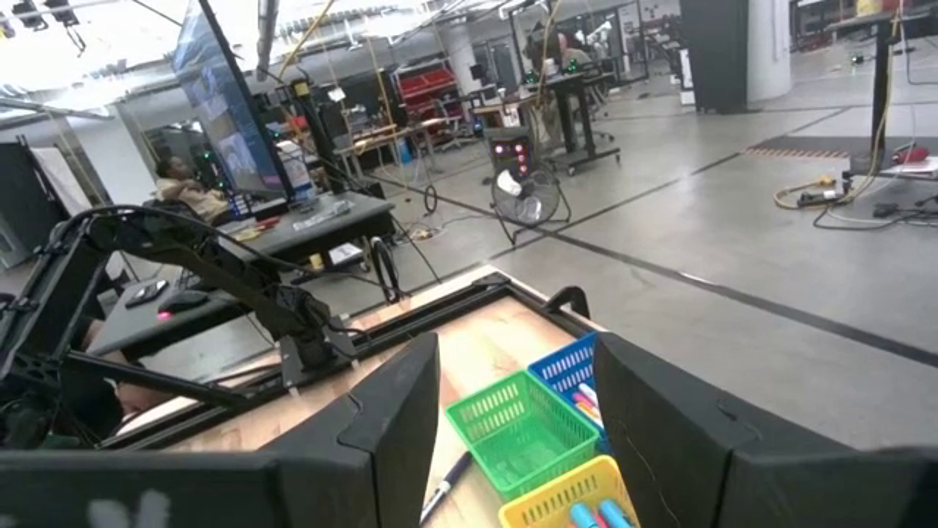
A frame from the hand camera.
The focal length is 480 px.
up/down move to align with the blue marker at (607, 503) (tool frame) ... 11.1 inches down
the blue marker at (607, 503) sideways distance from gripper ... 4.2 inches to the right
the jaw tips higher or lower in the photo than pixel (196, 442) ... higher
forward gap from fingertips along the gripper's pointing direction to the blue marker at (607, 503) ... 8.4 inches
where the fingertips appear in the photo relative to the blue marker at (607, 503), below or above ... above
